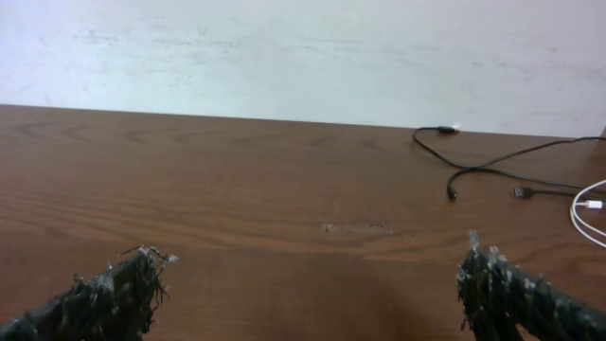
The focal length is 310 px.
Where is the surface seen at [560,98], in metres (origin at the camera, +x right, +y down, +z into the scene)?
(0.483, -0.132, 0.565)

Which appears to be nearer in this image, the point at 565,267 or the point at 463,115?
the point at 565,267

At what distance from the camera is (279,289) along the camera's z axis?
0.284 m

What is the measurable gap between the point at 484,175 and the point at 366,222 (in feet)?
0.768

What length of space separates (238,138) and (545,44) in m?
0.554

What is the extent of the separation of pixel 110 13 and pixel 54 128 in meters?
0.228

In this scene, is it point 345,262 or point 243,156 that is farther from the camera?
point 243,156

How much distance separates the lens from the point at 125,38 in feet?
1.825

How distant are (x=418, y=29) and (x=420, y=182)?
26.8 cm

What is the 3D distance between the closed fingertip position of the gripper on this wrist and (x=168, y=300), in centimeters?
22.5

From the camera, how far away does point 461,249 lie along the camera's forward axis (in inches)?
13.25

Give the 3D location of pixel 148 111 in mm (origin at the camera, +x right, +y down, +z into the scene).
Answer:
(-311, -118, 626)

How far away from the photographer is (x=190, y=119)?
60.3cm

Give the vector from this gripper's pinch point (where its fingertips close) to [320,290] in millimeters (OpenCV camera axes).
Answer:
(19, 78, 190)

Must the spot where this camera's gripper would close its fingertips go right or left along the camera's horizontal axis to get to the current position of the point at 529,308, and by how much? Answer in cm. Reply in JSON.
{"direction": "right", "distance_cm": 5.0}

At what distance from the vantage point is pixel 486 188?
0.442m

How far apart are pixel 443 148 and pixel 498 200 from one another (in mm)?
149

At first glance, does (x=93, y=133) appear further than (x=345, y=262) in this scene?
Yes

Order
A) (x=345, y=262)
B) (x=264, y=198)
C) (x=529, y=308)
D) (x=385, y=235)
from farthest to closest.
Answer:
(x=264, y=198) > (x=385, y=235) > (x=345, y=262) > (x=529, y=308)

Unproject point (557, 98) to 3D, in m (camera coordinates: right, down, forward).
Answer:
(0.478, -0.130, 0.566)

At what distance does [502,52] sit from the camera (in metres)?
0.531

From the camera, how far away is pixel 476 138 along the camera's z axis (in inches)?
22.98

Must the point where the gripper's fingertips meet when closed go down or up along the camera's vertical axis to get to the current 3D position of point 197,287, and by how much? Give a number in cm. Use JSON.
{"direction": "down", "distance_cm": 7.4}

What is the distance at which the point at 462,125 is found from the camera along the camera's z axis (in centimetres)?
60.3

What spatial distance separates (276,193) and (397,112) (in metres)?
0.323

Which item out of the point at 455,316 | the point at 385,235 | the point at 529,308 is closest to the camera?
the point at 529,308

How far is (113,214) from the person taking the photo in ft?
1.185
